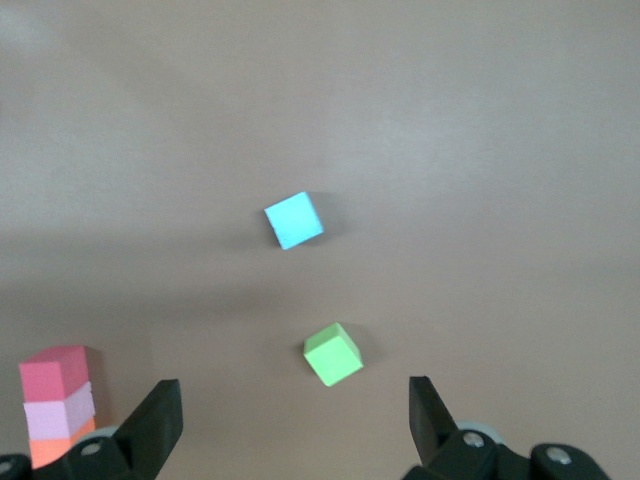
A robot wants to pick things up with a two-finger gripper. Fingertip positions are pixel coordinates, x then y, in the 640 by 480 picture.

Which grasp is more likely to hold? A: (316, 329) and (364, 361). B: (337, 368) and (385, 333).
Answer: A

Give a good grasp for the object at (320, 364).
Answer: [[307, 365], [356, 332]]

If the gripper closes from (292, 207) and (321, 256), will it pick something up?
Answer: No

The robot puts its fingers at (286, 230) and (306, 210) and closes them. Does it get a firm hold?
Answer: No

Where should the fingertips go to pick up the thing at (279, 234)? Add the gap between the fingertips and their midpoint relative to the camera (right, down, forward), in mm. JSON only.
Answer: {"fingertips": [[270, 230], [321, 207]], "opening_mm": 80, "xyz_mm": [-38, -32, 555]}

